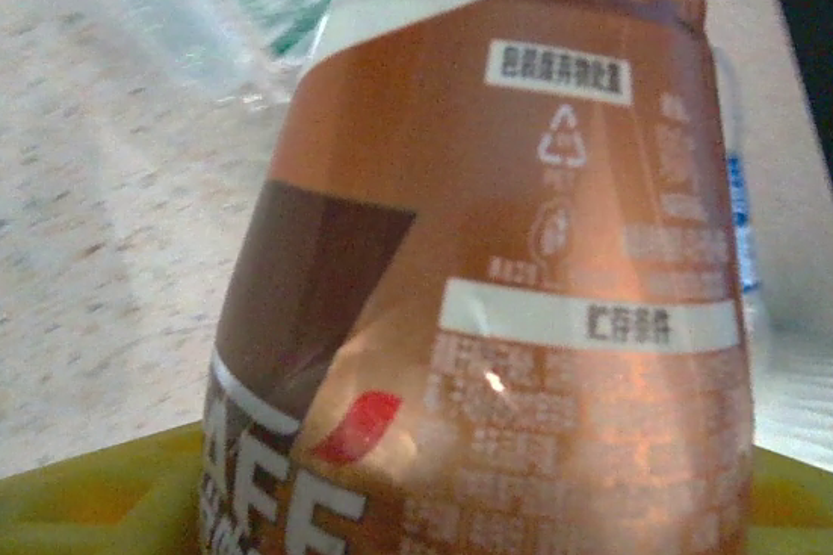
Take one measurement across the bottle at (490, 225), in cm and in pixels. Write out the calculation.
Physical span ≈ 4.8 cm
Edges: (251, 225), (730, 225)
Span in the image = 730 - 251 = 479 px
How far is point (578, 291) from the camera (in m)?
0.049
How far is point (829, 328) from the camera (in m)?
0.576
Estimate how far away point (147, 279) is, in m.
0.187
